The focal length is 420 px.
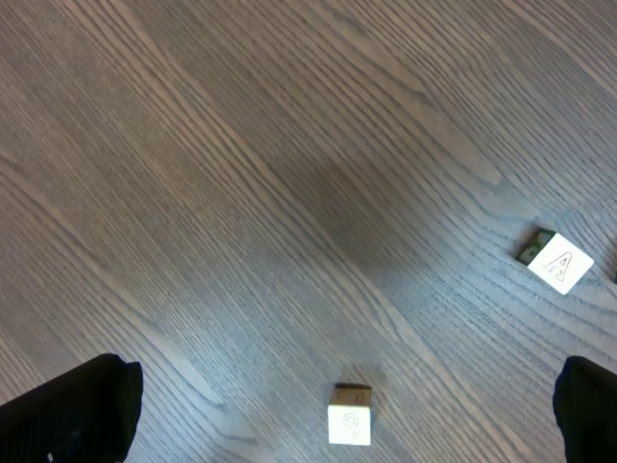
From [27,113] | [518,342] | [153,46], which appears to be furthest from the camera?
[27,113]

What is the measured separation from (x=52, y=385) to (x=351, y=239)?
0.256 m

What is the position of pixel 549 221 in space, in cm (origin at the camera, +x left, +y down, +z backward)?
(-17.4, -0.7, -29.1)

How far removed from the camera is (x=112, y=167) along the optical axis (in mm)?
357

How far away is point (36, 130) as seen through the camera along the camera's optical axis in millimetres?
369

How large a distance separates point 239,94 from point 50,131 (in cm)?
17.1

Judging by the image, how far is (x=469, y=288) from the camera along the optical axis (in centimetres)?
30.6

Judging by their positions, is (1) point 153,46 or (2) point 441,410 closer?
(2) point 441,410

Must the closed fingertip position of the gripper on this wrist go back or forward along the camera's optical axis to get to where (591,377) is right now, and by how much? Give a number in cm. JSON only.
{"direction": "back", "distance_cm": 1.7}

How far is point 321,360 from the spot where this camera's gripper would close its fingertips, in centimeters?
24.9

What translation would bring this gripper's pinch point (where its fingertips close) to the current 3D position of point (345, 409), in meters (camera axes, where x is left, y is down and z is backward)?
(-0.023, 0.095, -0.206)

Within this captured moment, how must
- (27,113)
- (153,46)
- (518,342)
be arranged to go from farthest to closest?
(27,113) > (153,46) > (518,342)

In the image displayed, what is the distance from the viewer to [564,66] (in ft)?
0.924

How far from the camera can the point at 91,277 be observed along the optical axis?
36.9 centimetres

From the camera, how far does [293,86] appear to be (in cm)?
32.1

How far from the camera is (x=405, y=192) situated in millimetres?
310

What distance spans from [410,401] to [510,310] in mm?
105

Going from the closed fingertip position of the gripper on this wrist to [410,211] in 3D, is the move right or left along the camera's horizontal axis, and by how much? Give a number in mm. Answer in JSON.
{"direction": "right", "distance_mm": 73}

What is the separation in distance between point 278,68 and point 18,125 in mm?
235

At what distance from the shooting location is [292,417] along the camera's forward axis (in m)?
0.343

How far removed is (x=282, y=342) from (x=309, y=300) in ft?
0.139

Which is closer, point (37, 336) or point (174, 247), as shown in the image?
point (174, 247)

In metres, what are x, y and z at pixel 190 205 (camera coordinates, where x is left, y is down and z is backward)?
(0.095, -0.021, -0.345)

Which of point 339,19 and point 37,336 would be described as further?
point 37,336

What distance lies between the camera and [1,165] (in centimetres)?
37.9

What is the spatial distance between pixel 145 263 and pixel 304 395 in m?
0.171

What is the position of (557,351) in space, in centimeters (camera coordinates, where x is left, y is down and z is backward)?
(-18.4, 8.9, -29.7)
